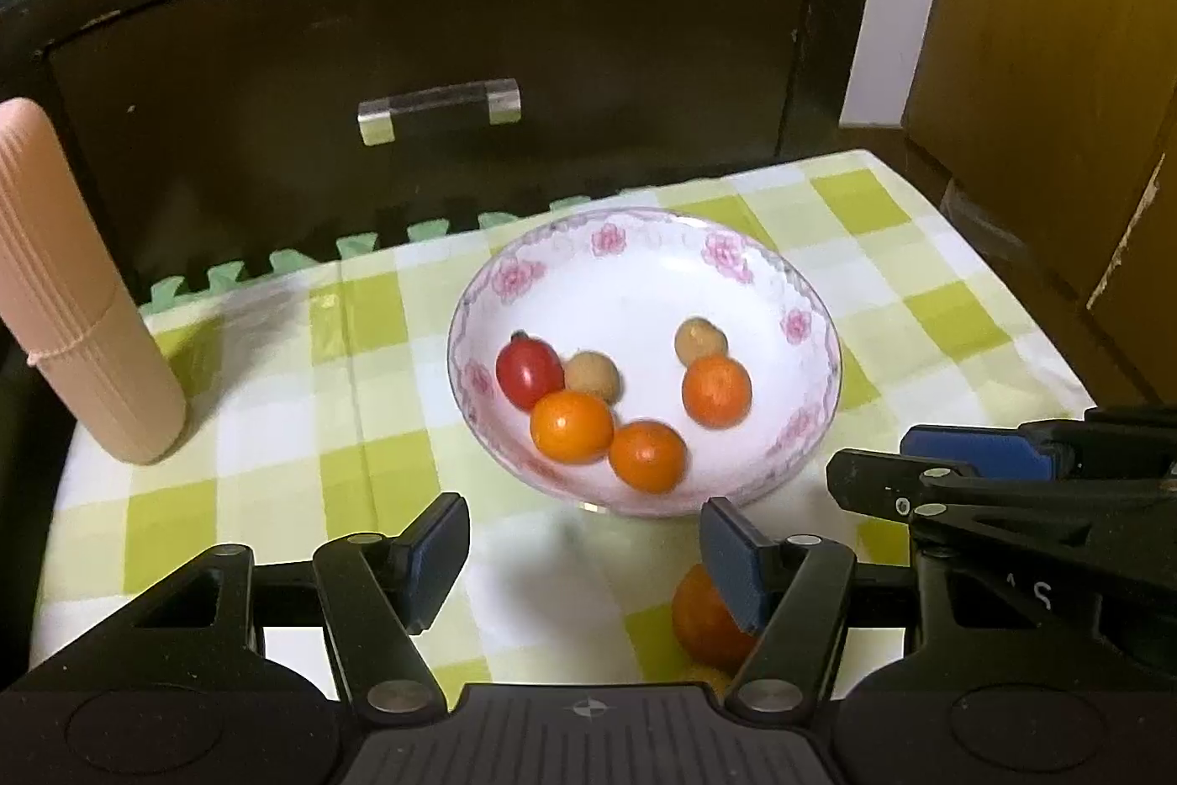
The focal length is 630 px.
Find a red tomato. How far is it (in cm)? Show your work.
Position in the image: (527, 373)
Opposite edges: (500, 388), (554, 352)
Apparent span = sqrt((554 - 500)^2 + (388 - 352)^2) = 65 px
Physical span: about 2.9 cm
Depth = focal length * physical span / apparent span = 630 * 2.9 / 65 = 28.1 cm
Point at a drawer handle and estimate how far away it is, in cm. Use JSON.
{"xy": [439, 108], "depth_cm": 31.8}
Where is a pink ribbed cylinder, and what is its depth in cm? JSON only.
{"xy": [51, 294], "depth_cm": 18.1}
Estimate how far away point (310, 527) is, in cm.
25.8
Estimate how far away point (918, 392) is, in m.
0.311
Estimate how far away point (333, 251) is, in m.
0.384
